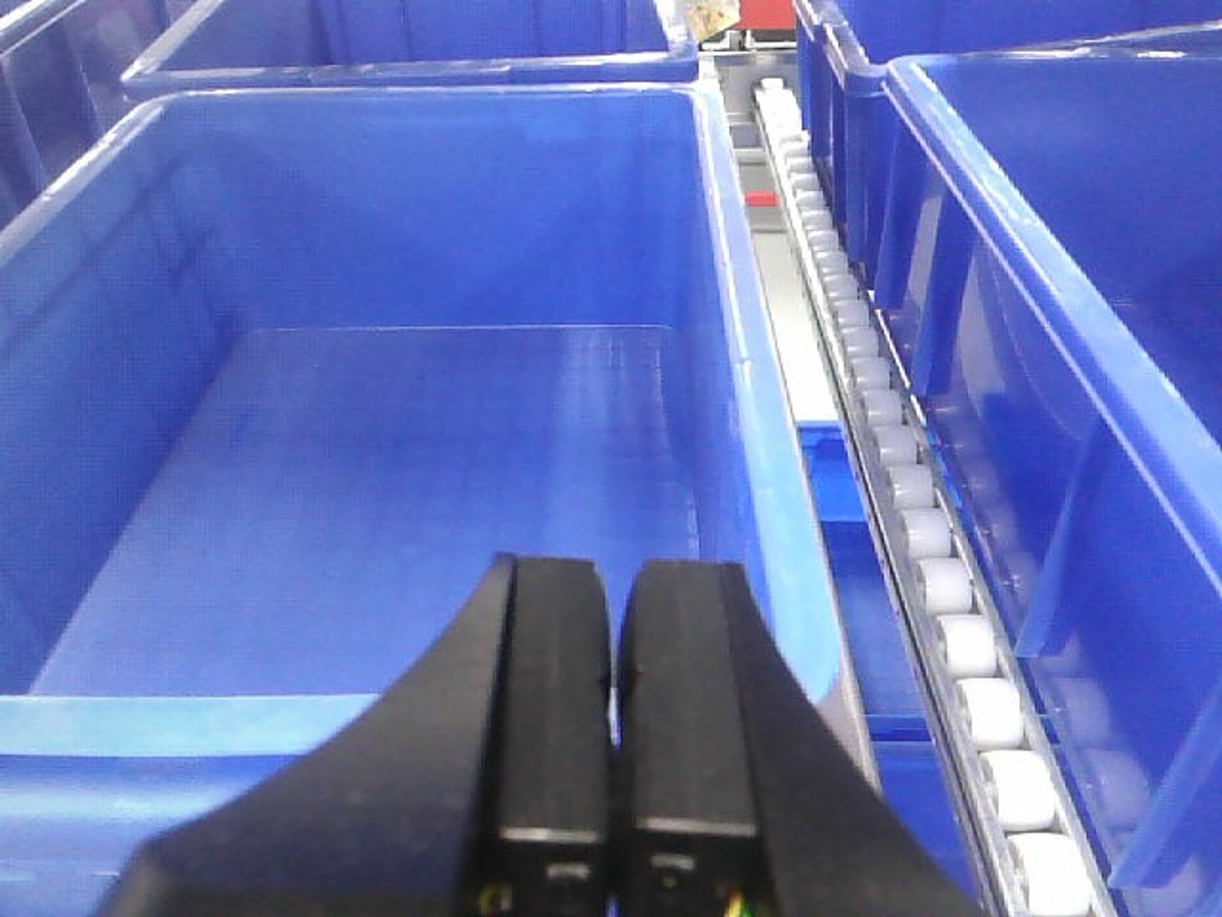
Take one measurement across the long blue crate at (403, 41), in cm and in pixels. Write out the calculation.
Physical size ≈ 33.2 cm
Opposite edges: (150, 49), (689, 34)
Apparent size = √((689 - 150)² + (49 - 34)²) = 539 px
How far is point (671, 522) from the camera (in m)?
0.471
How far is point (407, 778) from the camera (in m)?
0.075
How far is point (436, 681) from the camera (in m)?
0.091
